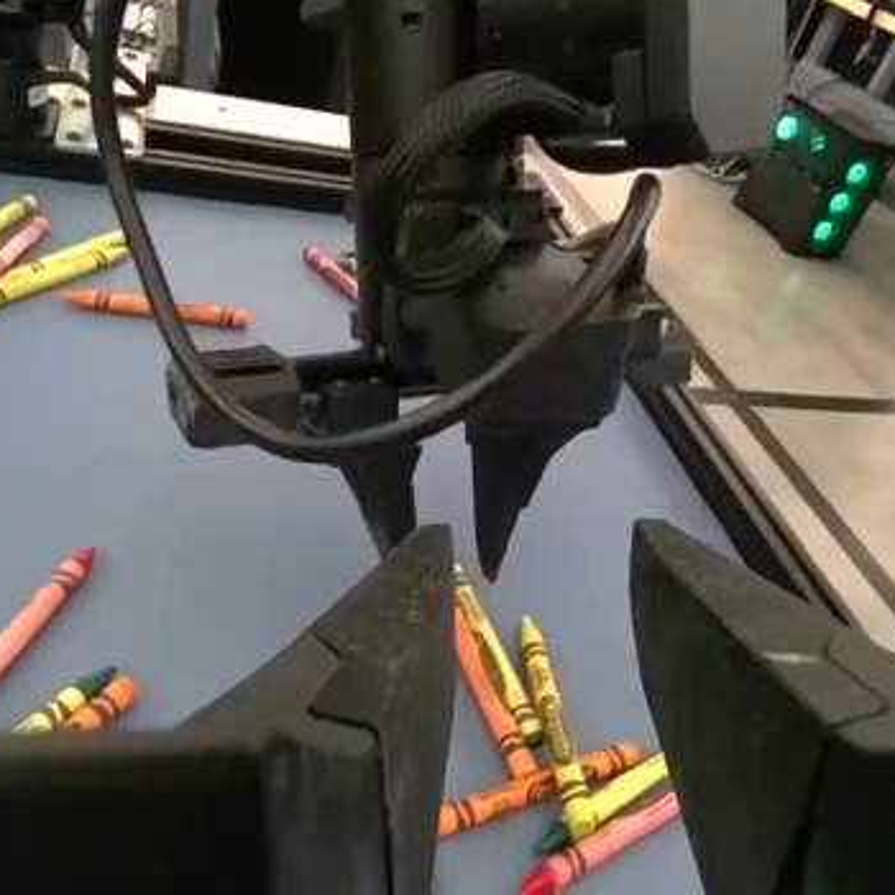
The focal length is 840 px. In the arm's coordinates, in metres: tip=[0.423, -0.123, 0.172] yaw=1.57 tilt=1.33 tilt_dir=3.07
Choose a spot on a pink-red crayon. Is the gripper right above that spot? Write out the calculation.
Pink-red crayon: at (54, 591)
Spot straight below the gripper: below the image
Error right in the image ≈ -0.108 m
Error up in the image ≈ 0.119 m
Image right, in the arm's axes = (cos(yaw), sin(yaw)) = (cos(1.57), sin(1.57)) = (0.001, 1.000)
Image up, in the arm's axes = (-sin(yaw), cos(yaw)) = (-1.000, 0.001)
Move = error right * image right + error up * image up = -0.108 * (0.001, 1.000) + 0.119 * (-1.000, 0.001) = (-0.119, -0.108) m
Target = tip + move = (0.423, -0.123) + (-0.119, -0.108) = (0.304, -0.231) m
Length of the move = sqrt((-0.119)^2 + (-0.108)^2) = 0.161 m
Lined up (within 0.02 m)? 0.161 >= 0.02, so no
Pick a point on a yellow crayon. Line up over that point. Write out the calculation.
Yellow crayon: at (558, 740)
Spot straight below the gripper: below the image
Error right in the image ≈ 0.067 m
Error up in the image ≈ 0.093 m
Image right, in the arm's axes = (cos(yaw), sin(yaw)) = (cos(1.57), sin(1.57)) = (0.001, 1.000)
Image up, in the arm's axes = (-sin(yaw), cos(yaw)) = (-1.000, 0.001)
Move = error right * image right + error up * image up = 0.067 * (0.001, 1.000) + 0.093 * (-1.000, 0.001) = (-0.093, 0.067) m
Target = tip + move = (0.423, -0.123) + (-0.093, 0.067) = (0.330, -0.056) m
Length of the move = sqrt((-0.093)^2 + 0.067^2) = 0.115 m
Lined up before the move (within 0.02 m)? 0.115 >= 0.02, so no
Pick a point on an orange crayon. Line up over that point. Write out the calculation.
Orange crayon: at (106, 303)
Spot straight below the gripper: below the image
Error right in the image ≈ -0.151 m
Error up in the image ≈ 0.295 m
Image right, in the arm's axes = (cos(yaw), sin(yaw)) = (cos(1.57), sin(1.57)) = (0.001, 1.000)
Image up, in the arm's axes = (-sin(yaw), cos(yaw)) = (-1.000, 0.001)
Move = error right * image right + error up * image up = -0.151 * (0.001, 1.000) + 0.295 * (-1.000, 0.001) = (-0.295, -0.151) m
Target = tip + move = (0.423, -0.123) + (-0.295, -0.151) = (0.128, -0.274) m
Length of the move = sqrt((-0.295)^2 + (-0.151)^2) = 0.331 m
Lined up before the move (within 0.02 m)? 0.331 >= 0.02, so no
